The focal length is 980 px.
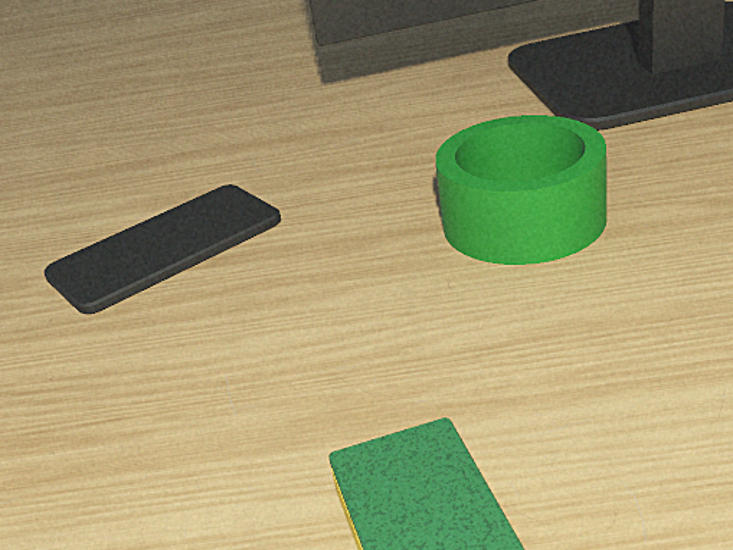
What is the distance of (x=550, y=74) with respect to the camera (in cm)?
77.0

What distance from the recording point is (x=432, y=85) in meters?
0.811

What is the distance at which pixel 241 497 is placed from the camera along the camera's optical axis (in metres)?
0.440

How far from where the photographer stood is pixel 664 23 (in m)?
0.723

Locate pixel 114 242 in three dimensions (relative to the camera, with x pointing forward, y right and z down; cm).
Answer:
(64.4, -16.5, -2.1)

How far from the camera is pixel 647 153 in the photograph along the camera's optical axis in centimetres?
65.9

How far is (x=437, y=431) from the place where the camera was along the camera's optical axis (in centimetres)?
42.3

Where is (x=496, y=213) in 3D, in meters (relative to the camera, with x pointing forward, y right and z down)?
(0.553, 0.073, -0.034)

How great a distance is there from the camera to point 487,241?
566mm

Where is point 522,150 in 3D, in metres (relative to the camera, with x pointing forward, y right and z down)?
(0.624, 0.098, -0.078)

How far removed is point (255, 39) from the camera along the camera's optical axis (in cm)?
97.6

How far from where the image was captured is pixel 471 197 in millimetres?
556

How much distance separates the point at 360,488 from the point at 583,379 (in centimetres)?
13.6
